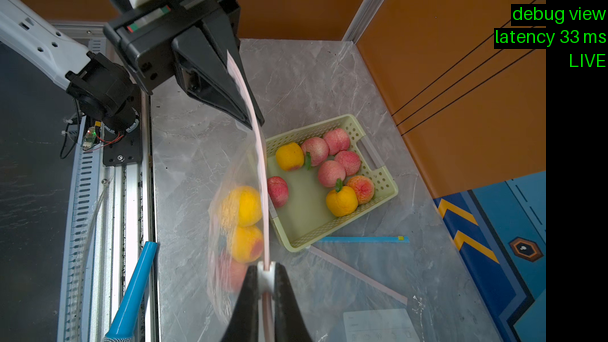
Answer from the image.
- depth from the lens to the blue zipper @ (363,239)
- 45.3 cm.
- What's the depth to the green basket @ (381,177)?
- 45.2 cm.
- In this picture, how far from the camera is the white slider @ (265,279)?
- 8.8 cm.
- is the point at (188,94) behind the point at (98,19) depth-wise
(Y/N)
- N.
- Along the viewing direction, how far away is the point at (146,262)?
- 34.2 cm.
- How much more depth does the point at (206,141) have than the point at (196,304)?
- 11.7 cm.
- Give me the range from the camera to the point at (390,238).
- 47.0 cm.
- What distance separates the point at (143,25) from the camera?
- 12.2 cm.
